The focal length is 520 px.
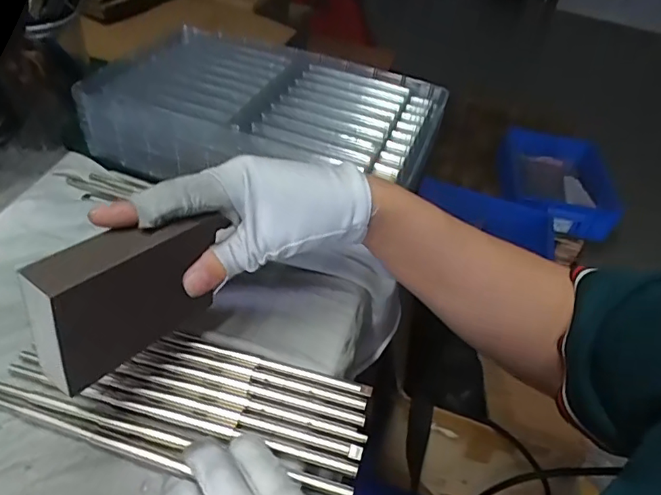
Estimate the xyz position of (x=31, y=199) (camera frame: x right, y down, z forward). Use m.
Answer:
(-0.241, -0.038, 0.419)

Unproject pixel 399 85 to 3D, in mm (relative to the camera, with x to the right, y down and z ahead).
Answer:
(67, -156, 502)

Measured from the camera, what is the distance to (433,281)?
1.115 feet

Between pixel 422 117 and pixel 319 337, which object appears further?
pixel 422 117

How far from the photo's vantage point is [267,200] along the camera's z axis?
0.953 ft

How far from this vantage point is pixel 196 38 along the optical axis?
1.787ft

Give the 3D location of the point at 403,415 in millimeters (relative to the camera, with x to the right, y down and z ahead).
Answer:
(79, 184, 569)

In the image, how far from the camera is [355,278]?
1.300ft

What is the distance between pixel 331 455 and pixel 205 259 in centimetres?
13.1

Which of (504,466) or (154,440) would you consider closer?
(154,440)

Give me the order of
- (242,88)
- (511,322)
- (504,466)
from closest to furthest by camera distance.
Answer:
(511,322)
(242,88)
(504,466)

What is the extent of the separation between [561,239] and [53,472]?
1524 millimetres

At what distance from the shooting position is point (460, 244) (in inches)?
13.00

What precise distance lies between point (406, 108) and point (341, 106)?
0.219ft

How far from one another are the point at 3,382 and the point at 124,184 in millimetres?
196

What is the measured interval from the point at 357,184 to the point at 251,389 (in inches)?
5.54

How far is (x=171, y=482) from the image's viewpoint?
275 millimetres

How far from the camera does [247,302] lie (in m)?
0.367

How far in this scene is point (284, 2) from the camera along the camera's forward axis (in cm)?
116.8

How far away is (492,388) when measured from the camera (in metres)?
0.600

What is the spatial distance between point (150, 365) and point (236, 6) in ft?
2.700

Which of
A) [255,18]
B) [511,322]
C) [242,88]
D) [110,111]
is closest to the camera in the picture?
[511,322]

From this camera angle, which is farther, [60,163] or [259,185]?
[60,163]
